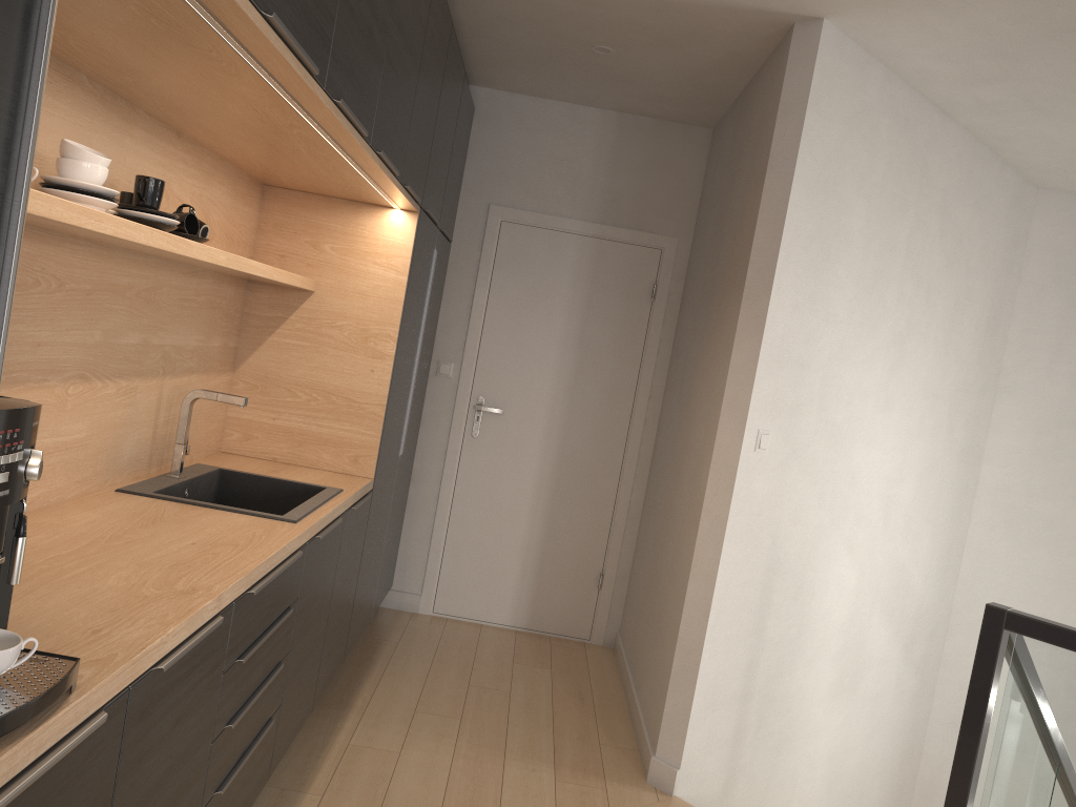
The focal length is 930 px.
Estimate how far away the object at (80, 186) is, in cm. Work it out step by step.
Opposite edges: (41, 179), (118, 195)
Real span ≈ 15.7 cm
Apparent span = sqrt((118 - 41)^2 + (195 - 179)^2) = 79 px
Depth = focal length * real span / apparent span = 930 * 15.7 / 79 = 184.8 cm
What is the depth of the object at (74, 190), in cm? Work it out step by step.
Opposite edges: (39, 183), (116, 198)
Real span ≈ 15.7 cm
Apparent span = sqrt((116 - 39)^2 + (198 - 183)^2) = 78 px
Depth = focal length * real span / apparent span = 930 * 15.7 / 78 = 187.2 cm
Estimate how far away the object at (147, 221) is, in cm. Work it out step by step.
Opposite edges: (115, 212), (179, 226)
Real span ≈ 15.5 cm
Apparent span = sqrt((179 - 115)^2 + (226 - 212)^2) = 66 px
Depth = focal length * real span / apparent span = 930 * 15.5 / 66 = 218.4 cm
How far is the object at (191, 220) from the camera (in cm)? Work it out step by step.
Opposite edges: (191, 205), (191, 238)
Real span ≈ 9.1 cm
Apparent span = 238 - 205 = 33 px
Depth = focal length * real span / apparent span = 930 * 9.1 / 33 = 256.5 cm
